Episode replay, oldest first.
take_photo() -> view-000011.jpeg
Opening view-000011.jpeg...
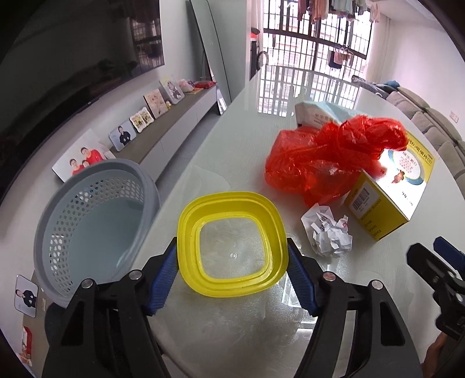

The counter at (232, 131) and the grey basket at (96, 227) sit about 0.35 metres from each other.
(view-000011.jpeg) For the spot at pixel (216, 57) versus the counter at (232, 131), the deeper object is the spot at pixel (216, 57).
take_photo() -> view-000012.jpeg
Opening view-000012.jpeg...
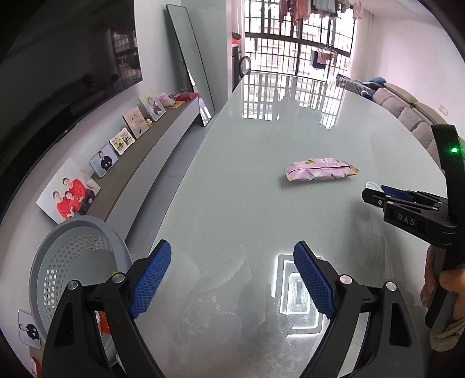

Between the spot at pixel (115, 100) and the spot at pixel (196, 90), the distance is 0.99 metres.
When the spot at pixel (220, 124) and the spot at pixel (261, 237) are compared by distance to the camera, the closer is the spot at pixel (261, 237).
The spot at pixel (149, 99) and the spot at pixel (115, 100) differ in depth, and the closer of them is the spot at pixel (115, 100).
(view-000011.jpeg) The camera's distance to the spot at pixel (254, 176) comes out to 0.21 metres.
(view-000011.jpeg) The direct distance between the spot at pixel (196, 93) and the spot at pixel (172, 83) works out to 0.25 metres.
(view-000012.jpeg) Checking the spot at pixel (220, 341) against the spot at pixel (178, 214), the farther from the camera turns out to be the spot at pixel (178, 214).
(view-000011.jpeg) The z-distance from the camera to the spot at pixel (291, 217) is 0.17 metres.
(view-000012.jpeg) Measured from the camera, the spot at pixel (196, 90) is 1.62 metres away.
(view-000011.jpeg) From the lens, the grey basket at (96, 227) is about 0.31 metres away.
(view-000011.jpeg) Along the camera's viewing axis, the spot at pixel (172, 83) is 1.18 metres out.
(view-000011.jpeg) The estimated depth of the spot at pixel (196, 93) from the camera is 1.37 metres.
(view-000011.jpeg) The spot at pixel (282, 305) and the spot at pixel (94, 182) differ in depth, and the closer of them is the spot at pixel (282, 305).
